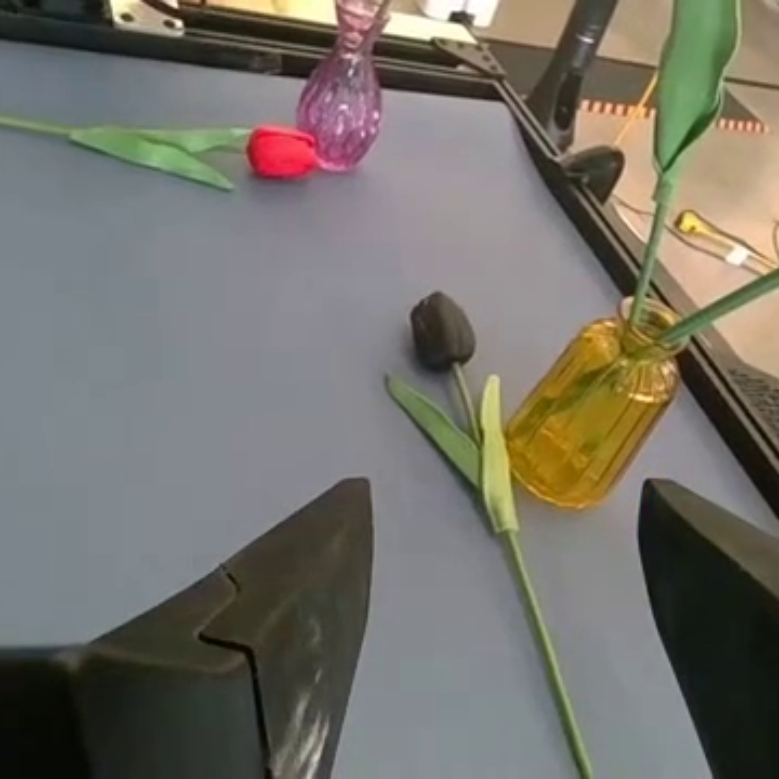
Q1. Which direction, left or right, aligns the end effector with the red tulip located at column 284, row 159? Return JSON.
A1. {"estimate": "left"}

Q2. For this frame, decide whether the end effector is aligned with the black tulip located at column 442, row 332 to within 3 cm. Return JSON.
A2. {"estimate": false}

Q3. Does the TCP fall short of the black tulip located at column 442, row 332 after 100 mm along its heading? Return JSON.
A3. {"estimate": true}

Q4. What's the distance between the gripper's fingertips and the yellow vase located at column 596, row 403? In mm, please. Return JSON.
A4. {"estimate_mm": 240}

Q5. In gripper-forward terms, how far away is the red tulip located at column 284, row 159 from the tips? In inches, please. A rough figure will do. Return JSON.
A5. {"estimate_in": 16}

